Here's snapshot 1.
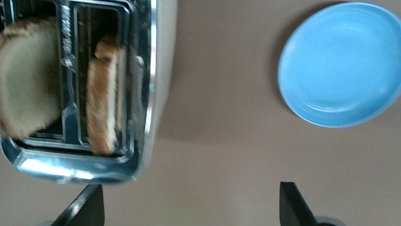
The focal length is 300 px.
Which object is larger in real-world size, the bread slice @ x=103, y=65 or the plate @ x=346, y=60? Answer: The plate
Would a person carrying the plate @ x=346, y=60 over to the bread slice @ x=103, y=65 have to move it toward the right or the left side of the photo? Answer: Left
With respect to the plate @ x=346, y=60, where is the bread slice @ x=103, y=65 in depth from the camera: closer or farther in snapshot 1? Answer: Closer
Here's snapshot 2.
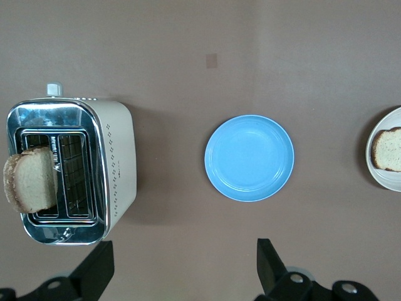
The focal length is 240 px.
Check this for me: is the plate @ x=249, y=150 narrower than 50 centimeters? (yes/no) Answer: Yes
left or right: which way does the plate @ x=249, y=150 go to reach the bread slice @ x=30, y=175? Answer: Left
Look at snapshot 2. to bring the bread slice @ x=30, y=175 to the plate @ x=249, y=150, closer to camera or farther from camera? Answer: Farther
